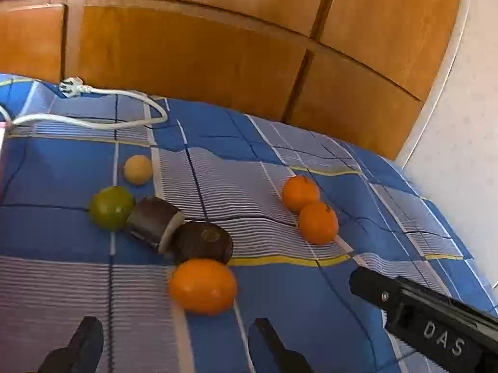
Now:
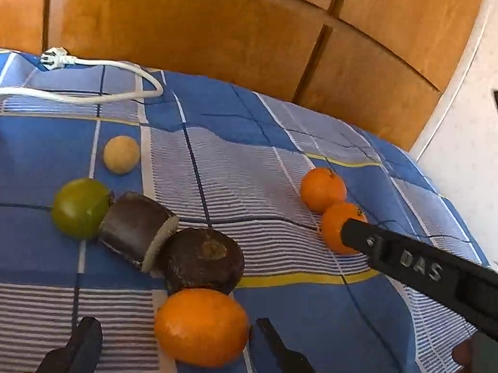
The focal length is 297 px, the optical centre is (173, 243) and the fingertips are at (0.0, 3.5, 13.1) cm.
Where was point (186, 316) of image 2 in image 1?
[191, 277]
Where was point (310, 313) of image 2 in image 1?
[288, 285]
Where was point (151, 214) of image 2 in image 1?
[165, 211]
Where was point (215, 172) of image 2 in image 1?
[212, 183]
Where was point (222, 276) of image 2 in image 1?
[217, 253]
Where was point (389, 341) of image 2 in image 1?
[357, 312]
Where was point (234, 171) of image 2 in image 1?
[227, 181]
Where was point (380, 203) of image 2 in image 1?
[355, 203]
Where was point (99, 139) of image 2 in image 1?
[119, 158]
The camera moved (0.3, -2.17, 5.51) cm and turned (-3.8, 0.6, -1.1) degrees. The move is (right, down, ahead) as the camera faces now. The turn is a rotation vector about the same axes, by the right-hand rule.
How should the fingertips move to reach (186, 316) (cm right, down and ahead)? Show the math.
In image 1: (191, 277)
Lens distortion: small
Corrected for the turn = (191, 277) rotated by (3.8, -0.6, 1.1) degrees = (187, 257)
Shift in y = 257 − 316 = -59 px
Pixels from centre = 257 − 243 = 14 px
Depth = (focal length × move down − pixels from centre × move ahead) ÷ shift = (297 × (-2.17) − 14 × 5.51) ÷ (-59) = (-644.49 − 77.14) ÷ (-59) = -721.63 ÷ (-59) = 12.2 cm
Right of the camera = (x − centre x) × depth ÷ focal length = (186 − 173) × 12.2 ÷ 297 = 0.5 cm
Down from the camera = (y − centre y) × depth ÷ focal length = (316 − 243) × 12.2 ÷ 297 = 3.0 cm
Offset = (right, down, depth) − fingertips = (0.5, 3.0, 12.2) − (0.0, 3.5, 13.1) = (0.5, -0.5, -0.9) cm
Between the fingers? yes
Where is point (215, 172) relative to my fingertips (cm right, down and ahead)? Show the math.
In image 1: (212, 183)
Lens distortion: small
Corrected for the turn = (212, 183) rotated by (3.8, -0.6, 1.1) degrees = (211, 163)
Shift in y = 163 − 172 = -9 px, too small to triangulate
Estimated depth ≈ 22.3 cm
Right of the camera ≈ 3.3 cm
Down from the camera ≈ -5.5 cm
Offset = (right, down, depth) − fingertips = (3.3, -5.5, 22.3) − (0.0, 3.5, 13.1) = (3.3, -9.0, 9.2) cm
Between the fingers? no
